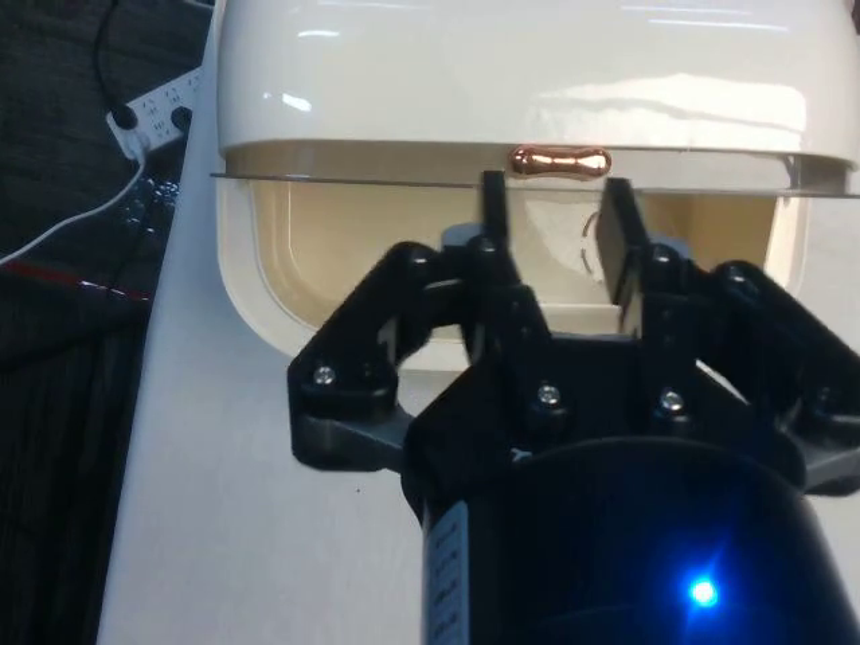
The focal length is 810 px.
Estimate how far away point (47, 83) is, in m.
1.375
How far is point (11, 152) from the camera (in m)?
1.390
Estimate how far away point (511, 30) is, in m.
0.346
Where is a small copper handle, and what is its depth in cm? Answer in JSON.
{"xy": [583, 164], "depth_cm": 35.7}
